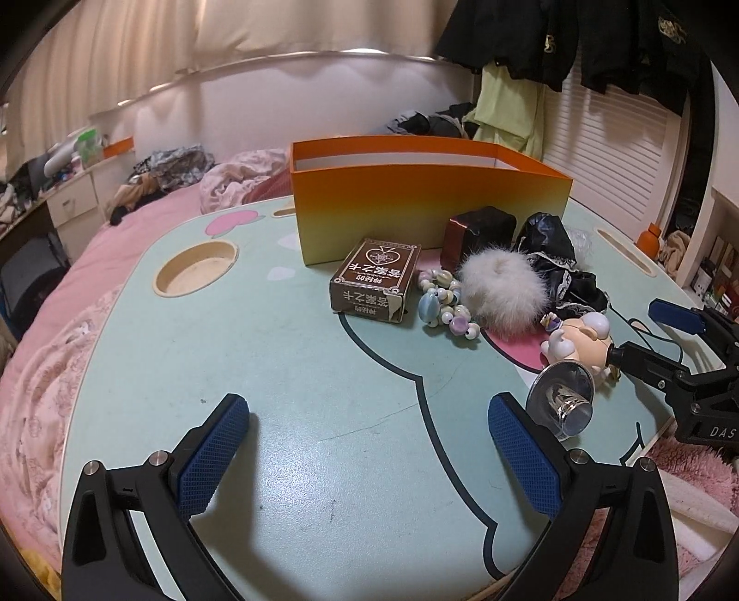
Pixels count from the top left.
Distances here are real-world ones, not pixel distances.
d(the spot at (417, 140), the spot at (593, 339)) ... 9.9 inches
the spot at (417, 140) depth value ... 10.0 inches
estimated 3D distance, the spot at (146, 271) to the spot at (266, 149) ... 49.6 inches
nearer of the spot at (470, 391) and the spot at (234, 235) ... the spot at (470, 391)
